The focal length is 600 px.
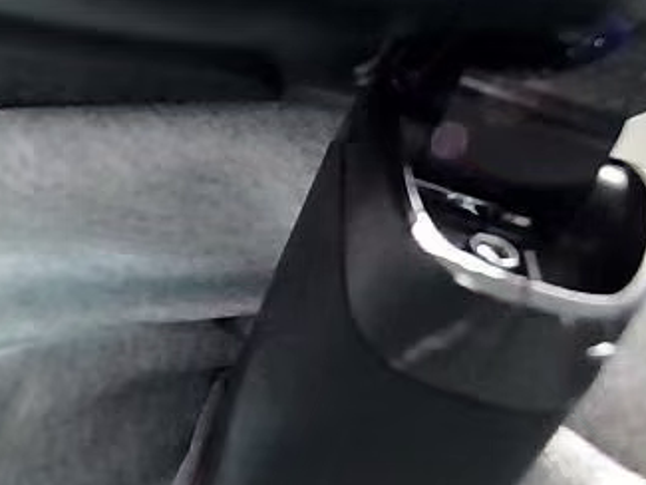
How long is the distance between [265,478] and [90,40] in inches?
2.15

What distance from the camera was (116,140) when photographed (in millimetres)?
76

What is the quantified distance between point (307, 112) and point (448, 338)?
37 millimetres

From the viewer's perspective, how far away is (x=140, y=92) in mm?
75

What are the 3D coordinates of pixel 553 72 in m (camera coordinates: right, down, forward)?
(0.024, -0.018, 0.066)

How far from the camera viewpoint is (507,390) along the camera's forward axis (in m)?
0.063

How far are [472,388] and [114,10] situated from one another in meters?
0.052

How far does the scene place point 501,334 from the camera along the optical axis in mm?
61

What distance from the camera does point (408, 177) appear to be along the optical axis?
6.3 centimetres

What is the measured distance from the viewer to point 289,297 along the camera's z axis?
0.234ft

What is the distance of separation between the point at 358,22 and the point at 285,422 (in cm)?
4.6

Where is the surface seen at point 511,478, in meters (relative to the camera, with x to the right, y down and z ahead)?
(0.021, 0.027, 0.072)

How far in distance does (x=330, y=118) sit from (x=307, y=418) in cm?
3.9

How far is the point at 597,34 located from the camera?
66 mm

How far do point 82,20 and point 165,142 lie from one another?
2.2 centimetres

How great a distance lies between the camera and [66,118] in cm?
7.5

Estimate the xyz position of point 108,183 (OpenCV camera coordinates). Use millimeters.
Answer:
(-28, -8, 76)

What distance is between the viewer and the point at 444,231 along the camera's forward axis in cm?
6.5
